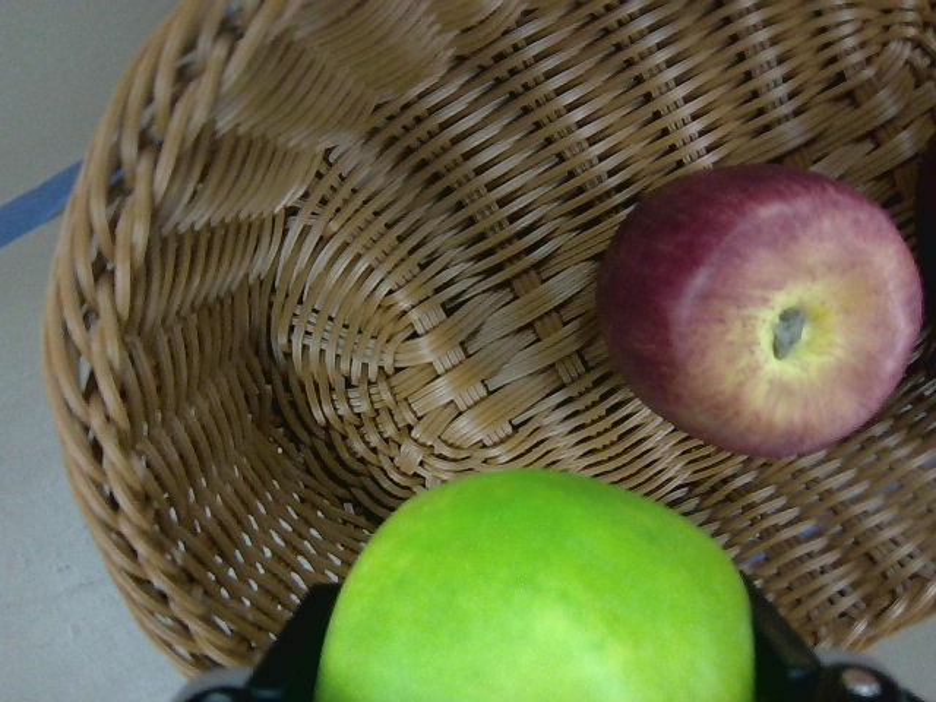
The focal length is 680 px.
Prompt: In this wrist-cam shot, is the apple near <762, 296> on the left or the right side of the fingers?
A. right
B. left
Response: A

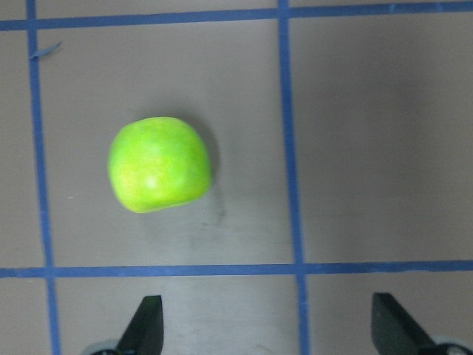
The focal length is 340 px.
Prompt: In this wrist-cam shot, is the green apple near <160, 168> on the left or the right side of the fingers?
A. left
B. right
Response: A

